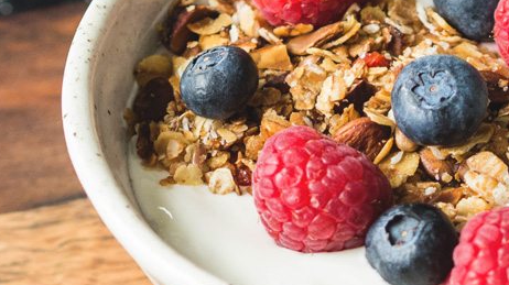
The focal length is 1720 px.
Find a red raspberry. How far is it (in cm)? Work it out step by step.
Location: (316, 192)
Edges: (255, 164), (374, 218)
Apparent span = √((374 - 255)² + (218 - 164)²) = 131 px
Physical span ≈ 2.2 cm
Depth = focal length · physical span / apparent span = 1720 · 2.2 / 131 = 28.9 cm
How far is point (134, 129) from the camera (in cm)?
32.0
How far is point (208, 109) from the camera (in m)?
0.307
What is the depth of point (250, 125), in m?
0.313
